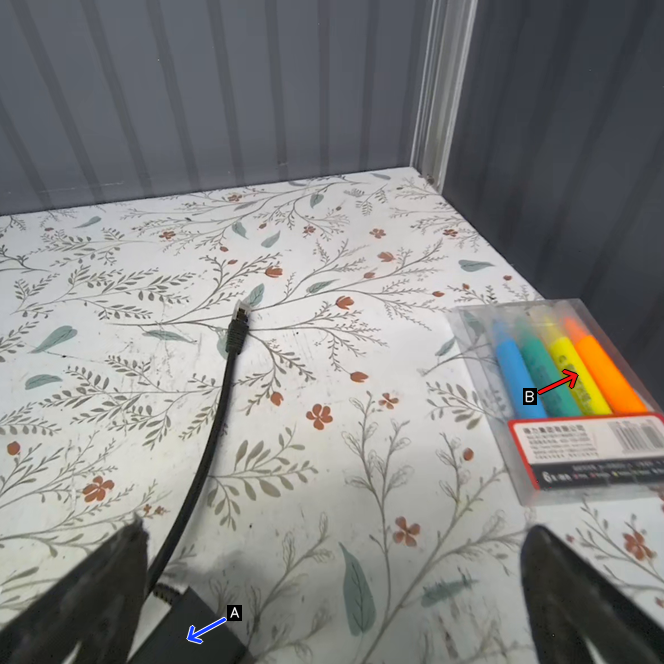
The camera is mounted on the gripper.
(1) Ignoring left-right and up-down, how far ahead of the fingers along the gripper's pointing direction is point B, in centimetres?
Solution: Point B is 13.9 centimetres ahead.
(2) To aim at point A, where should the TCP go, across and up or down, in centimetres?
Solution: The move is 5.4 centimetres to the left and 7.6 centimetres down.
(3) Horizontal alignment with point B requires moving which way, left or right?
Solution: Easy: right.
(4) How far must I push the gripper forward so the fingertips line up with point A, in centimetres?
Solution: Approx. 1.9 centimetres.
